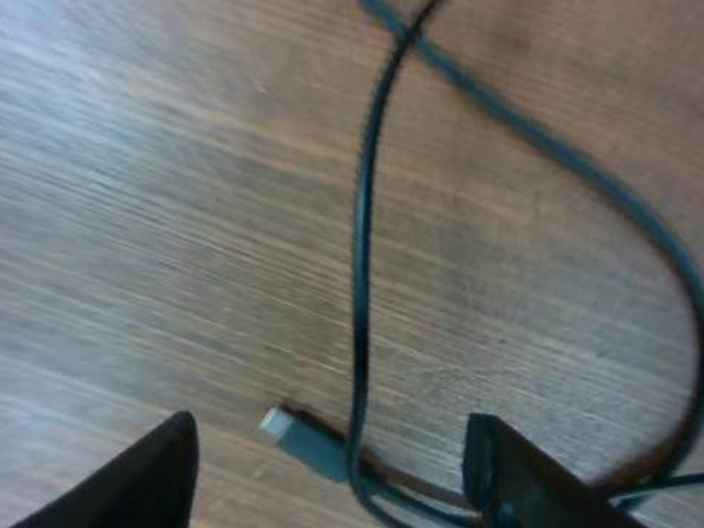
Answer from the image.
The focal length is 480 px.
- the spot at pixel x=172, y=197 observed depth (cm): 13.9
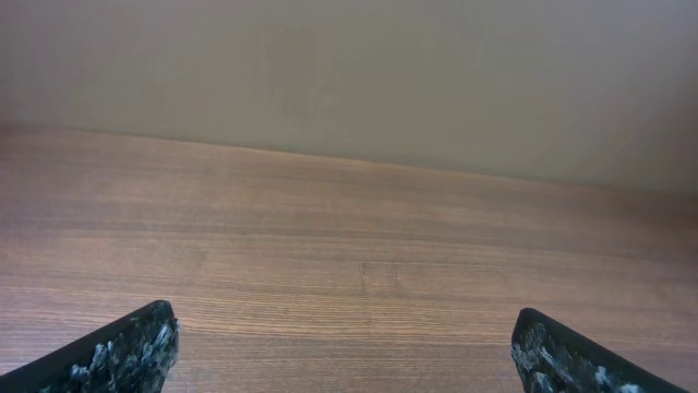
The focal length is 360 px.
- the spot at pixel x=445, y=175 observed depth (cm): 63.5
